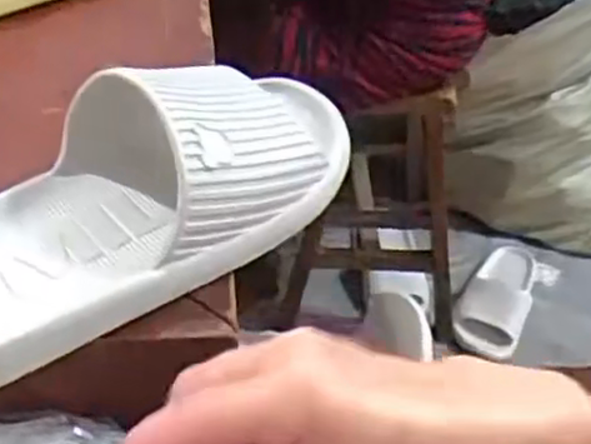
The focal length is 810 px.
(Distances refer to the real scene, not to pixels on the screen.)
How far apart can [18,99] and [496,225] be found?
4.200 feet

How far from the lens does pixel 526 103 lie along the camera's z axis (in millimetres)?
1549

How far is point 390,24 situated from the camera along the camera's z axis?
103.0 cm

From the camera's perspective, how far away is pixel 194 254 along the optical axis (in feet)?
1.216

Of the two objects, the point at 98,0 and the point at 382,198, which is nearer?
the point at 98,0

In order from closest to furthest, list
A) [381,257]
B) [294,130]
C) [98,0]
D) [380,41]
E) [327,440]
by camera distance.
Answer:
[327,440], [294,130], [98,0], [380,41], [381,257]

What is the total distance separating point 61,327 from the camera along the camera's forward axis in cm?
33.8

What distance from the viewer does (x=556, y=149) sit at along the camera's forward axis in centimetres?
159.0

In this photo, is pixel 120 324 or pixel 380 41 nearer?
pixel 120 324

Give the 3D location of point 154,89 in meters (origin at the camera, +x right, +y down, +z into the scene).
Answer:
(-0.067, -0.063, 0.378)

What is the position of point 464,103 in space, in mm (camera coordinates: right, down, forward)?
(311, -223, 1552)

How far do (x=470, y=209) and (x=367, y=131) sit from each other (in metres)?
0.257

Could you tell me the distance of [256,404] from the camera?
287 mm

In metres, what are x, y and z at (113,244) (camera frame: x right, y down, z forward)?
(-0.087, 0.011, 0.381)

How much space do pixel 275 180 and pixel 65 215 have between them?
0.338 feet

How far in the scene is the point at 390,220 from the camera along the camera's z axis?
1355mm

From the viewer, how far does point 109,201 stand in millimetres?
402

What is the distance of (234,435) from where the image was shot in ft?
0.944

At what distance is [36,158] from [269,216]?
0.528 feet

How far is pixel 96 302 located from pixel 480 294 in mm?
1221

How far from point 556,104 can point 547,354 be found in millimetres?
446

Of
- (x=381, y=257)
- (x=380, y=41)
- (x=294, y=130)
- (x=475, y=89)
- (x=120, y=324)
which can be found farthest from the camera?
(x=475, y=89)

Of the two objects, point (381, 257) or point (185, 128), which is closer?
point (185, 128)
